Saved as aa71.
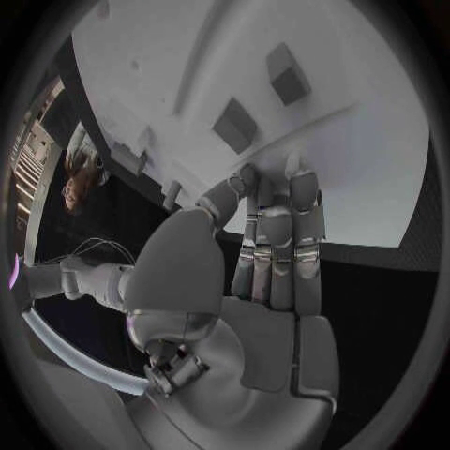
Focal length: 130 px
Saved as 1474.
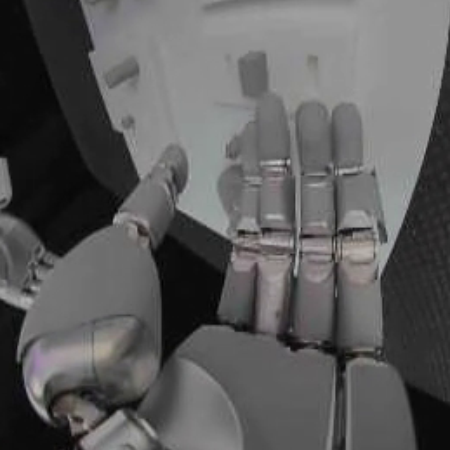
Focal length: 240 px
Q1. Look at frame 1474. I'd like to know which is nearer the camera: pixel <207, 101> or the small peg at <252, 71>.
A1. The small peg at <252, 71>

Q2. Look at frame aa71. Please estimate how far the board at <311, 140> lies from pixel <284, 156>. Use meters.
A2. 0.024 m

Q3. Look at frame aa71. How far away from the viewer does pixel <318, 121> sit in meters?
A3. 0.051 m

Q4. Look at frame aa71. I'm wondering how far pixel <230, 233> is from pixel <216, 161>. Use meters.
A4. 0.298 m

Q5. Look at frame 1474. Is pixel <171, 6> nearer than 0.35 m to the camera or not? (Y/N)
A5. Y

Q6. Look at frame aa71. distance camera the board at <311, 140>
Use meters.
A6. 0.064 m

